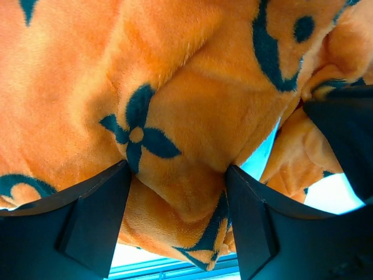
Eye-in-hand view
Question: How far would the fingers have to move in a straight line to touch the pillowcase at 192,87? (in metres) Roughly is fine. Return JSON.
Answer: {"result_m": 0.06}

